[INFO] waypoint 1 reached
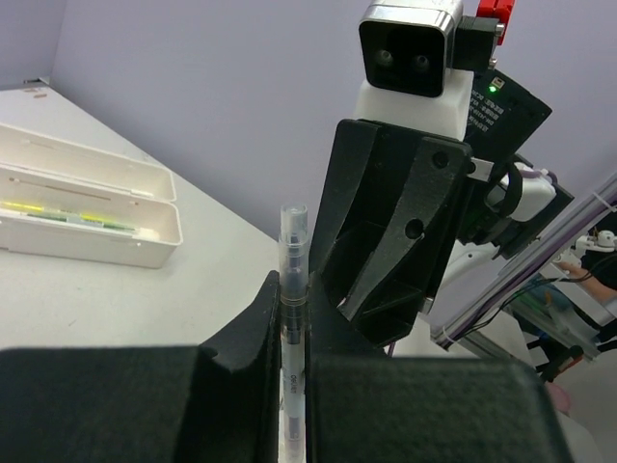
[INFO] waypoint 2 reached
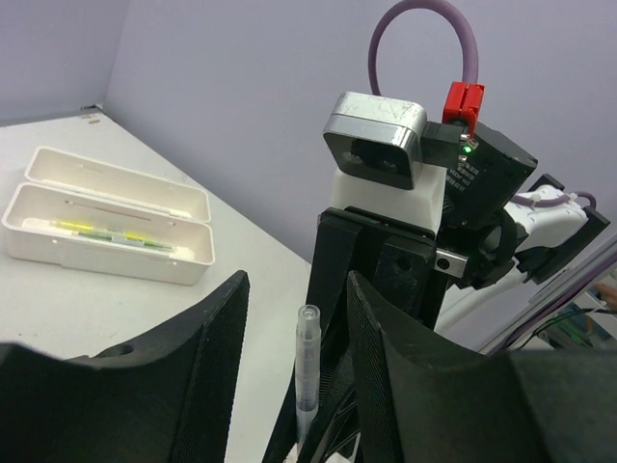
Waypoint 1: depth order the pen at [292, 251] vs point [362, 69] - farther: Point [362, 69].
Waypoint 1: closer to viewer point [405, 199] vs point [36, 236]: Point [405, 199].
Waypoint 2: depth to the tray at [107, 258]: 0.52 m.
